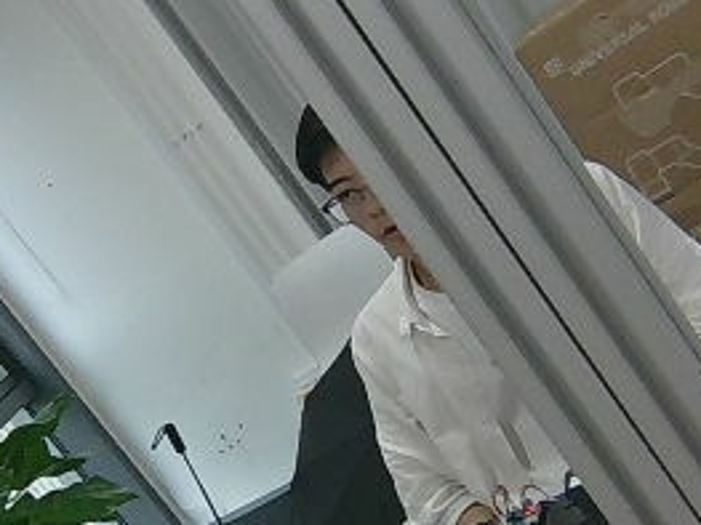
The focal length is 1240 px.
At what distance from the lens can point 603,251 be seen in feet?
1.437

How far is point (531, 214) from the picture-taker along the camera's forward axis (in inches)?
17.27

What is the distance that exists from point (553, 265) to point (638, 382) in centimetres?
5.3

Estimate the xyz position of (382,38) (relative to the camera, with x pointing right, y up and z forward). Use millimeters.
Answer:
(10, 75, 424)

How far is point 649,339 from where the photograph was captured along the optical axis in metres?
0.444

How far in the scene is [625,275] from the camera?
440mm

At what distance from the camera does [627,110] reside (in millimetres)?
2867

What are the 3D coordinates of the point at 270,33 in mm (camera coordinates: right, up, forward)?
(-28, 79, 433)

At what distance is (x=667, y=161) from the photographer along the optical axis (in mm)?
2890

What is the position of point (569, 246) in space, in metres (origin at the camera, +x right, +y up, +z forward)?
(0.076, 0.005, 0.441)

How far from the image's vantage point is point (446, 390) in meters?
1.628

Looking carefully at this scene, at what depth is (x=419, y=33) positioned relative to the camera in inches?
16.72

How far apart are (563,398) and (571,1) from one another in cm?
253.0

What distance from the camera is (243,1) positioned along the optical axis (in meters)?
0.430
